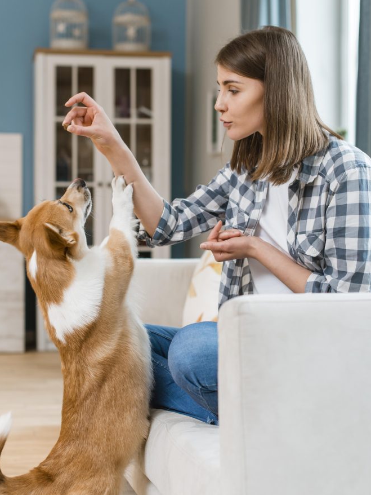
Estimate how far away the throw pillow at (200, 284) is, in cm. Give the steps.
Edges: (206, 251), (199, 322)
Actual size: about 21.9 cm
Apparent size = sqrt((206 - 199)^2 + (322 - 251)^2) = 71 px
Focal length: about 720 px
Distance = focal length * actual size / apparent size = 720 * 21.9 / 71 = 222.1 cm
